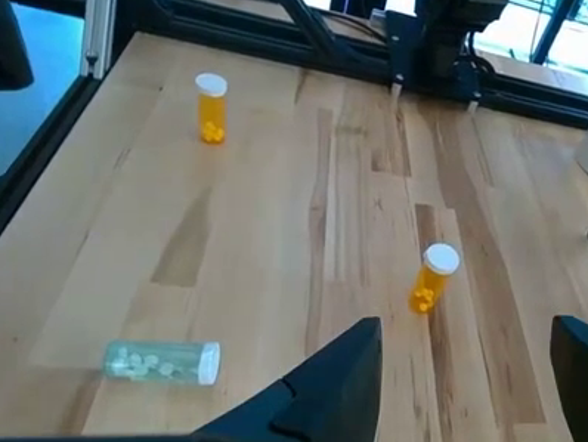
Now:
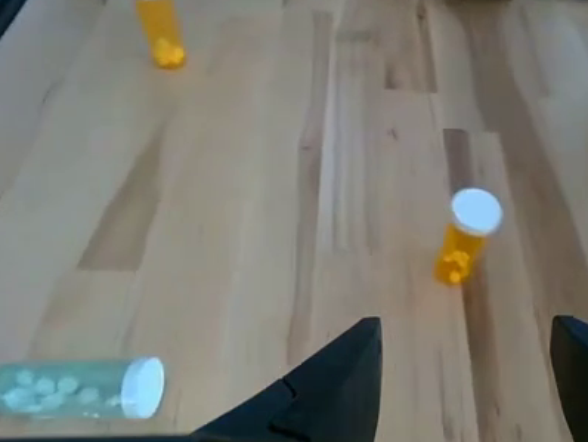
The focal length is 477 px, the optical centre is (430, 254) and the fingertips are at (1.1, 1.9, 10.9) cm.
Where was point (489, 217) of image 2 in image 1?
[452, 262]
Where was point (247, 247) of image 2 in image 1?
[273, 276]
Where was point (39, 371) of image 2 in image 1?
[131, 349]
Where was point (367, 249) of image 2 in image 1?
[360, 283]
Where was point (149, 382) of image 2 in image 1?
[213, 360]
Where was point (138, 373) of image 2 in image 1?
[208, 351]
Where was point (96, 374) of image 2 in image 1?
[172, 354]
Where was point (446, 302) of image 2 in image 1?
[417, 324]
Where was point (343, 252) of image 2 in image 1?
[343, 283]
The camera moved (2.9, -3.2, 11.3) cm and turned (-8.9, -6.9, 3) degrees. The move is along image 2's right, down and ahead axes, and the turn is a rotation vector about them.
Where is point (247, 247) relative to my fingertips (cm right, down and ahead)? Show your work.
Same point in image 1: (273, 276)
Lens distortion: small
Corrected for the turn = (273, 276) rotated by (8.9, 6.9, -3) degrees = (334, 209)
Parallax in x = 334 - 247 = 87 px
Pixels from centre = 334 - 430 = -96 px
Depth = (focal length · move right - pixels from centre · move ahead) / parallax = (477 · 2.9 - (-96) · 11.3) / 87 = (1383.3 - (-1084.8)) / 87 = 2468.1 / 87 = 28.4 cm
Right of the camera = (x - centre x) · depth / focal length = (247 - 430) · 28.4 / 477 = -10.9 cm
Down from the camera = (y - centre y) · depth / focal length = (247 - 254) · 28.4 / 477 = -0.4 cm
From the fingertips = (right, down, depth) - fingertips = (-10.9, -0.4, 28.4) - (1.1, 1.9, 10.9) = (-12.0, -2.3, 17.5) cm
Between the fingers? no
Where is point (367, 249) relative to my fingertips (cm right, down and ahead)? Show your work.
Same point in image 1: (360, 283)
Lens distortion: small
Corrected for the turn = (360, 283) rotated by (8.9, 6.9, -3) degrees = (418, 211)
Parallax in x = 418 - 367 = 51 px
Pixels from centre = 418 - 430 = -12 px
Depth = (focal length · move right - pixels from centre · move ahead) / parallax = (477 · 2.9 - (-12) · 11.3) / 51 = (1383.3 - (-135.6)) / 51 = 1518.9 / 51 = 29.8 cm
Right of the camera = (x - centre x) · depth / focal length = (367 - 430) · 29.8 / 477 = -3.9 cm
Down from the camera = (y - centre y) · depth / focal length = (249 - 254) · 29.8 / 477 = -0.3 cm
From the fingertips = (right, down, depth) - fingertips = (-3.9, -0.3, 29.8) - (1.1, 1.9, 10.9) = (-5.0, -2.2, 18.9) cm
Between the fingers? no
